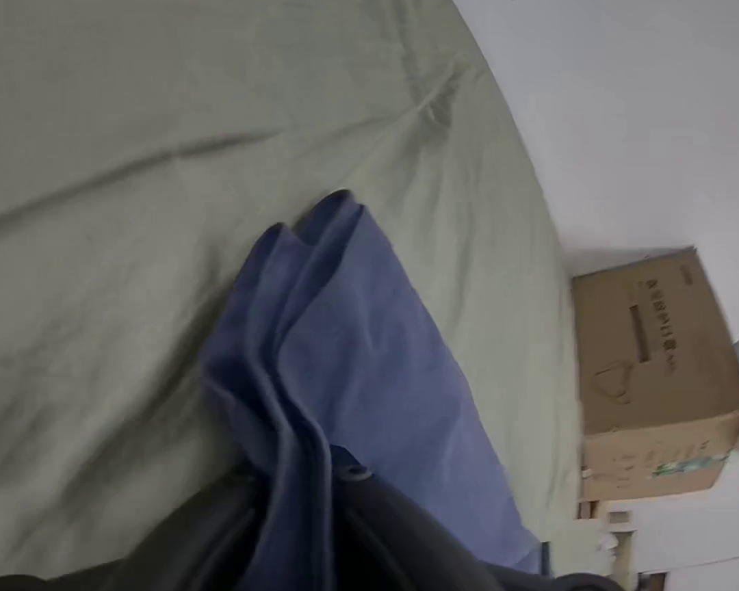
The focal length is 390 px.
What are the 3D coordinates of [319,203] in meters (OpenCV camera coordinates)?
(-0.018, -0.034, 0.139)

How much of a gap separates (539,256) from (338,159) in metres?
0.560

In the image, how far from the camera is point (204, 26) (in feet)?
0.342

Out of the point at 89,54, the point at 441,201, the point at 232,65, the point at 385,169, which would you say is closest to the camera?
the point at 89,54

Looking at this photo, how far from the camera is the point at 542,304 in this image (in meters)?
0.559

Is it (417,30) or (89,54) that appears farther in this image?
(417,30)

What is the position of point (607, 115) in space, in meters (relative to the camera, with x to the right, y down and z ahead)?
(0.670, -0.475, 0.877)

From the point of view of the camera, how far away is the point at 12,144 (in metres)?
0.052

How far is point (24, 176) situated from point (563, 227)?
4.366ft

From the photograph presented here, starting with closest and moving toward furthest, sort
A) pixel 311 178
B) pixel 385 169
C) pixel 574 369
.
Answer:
1. pixel 311 178
2. pixel 385 169
3. pixel 574 369

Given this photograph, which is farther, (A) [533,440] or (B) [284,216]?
(A) [533,440]

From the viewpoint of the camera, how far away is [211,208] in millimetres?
96

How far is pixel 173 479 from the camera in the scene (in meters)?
0.074

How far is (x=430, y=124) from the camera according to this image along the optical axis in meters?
0.277

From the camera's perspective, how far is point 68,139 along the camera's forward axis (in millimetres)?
63

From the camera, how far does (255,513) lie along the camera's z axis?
75 millimetres

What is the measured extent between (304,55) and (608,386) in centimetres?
110.6

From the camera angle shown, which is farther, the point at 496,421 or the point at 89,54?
the point at 496,421

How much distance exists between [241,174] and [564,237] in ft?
4.238

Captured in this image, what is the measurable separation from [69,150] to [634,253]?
1.461 metres

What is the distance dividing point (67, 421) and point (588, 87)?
116.6 centimetres

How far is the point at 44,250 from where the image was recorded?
57 mm

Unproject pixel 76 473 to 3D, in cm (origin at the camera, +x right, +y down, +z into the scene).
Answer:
(-5.4, 3.5, 5.5)
